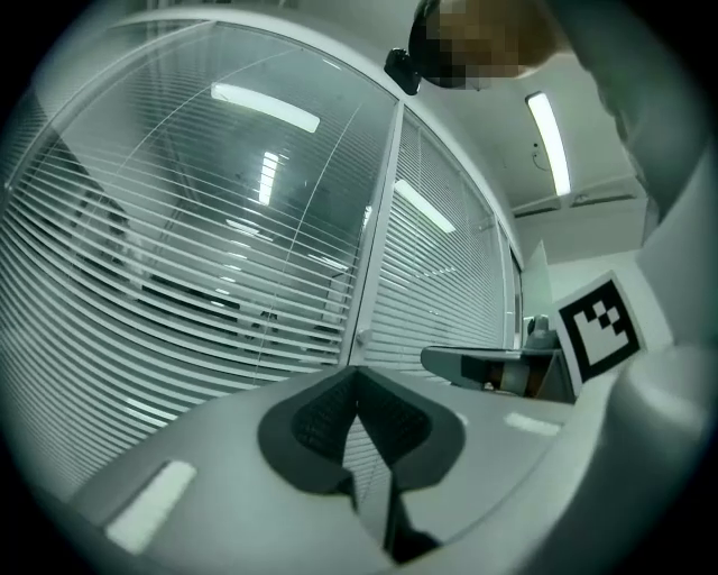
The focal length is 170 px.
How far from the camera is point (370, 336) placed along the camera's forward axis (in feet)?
1.153

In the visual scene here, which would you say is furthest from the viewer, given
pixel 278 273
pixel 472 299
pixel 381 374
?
pixel 472 299

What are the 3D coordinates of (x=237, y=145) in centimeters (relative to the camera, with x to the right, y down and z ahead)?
(-27.2, -31.2, 26.3)

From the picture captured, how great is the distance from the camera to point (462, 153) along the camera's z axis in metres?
0.899

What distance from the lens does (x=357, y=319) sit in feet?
1.132

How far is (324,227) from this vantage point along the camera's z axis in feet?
1.194

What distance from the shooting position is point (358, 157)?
17.38 inches

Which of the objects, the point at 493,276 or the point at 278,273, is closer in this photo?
the point at 278,273

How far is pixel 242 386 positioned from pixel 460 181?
4.114 feet

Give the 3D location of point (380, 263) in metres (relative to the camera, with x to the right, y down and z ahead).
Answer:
(0.051, -0.051, 0.393)

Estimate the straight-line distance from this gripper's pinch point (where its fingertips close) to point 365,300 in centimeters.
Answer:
24.7

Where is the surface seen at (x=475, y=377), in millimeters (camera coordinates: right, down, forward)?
(95, 77, 114)

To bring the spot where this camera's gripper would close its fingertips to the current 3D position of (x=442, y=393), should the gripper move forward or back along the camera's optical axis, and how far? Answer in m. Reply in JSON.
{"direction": "back", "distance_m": 0.046}

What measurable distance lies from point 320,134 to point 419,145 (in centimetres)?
52.2

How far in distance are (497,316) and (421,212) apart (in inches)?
32.33

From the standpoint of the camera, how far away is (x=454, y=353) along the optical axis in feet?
0.434

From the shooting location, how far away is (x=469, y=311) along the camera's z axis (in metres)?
0.649

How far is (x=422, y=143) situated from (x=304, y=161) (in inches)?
26.92

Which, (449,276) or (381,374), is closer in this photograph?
(381,374)

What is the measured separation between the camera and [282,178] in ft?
1.048

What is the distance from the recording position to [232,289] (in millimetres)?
252

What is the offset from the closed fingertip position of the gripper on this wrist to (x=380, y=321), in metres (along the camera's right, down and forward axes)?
(0.044, 0.036, 0.295)

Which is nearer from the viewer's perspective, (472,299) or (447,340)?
(447,340)

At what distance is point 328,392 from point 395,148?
72.2 cm

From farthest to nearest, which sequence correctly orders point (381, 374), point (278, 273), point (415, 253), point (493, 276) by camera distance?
point (493, 276) > point (415, 253) > point (278, 273) > point (381, 374)

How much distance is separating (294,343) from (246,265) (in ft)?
0.548

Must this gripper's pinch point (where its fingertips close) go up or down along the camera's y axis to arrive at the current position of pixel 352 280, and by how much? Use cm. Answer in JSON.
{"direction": "up", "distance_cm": 6.5}
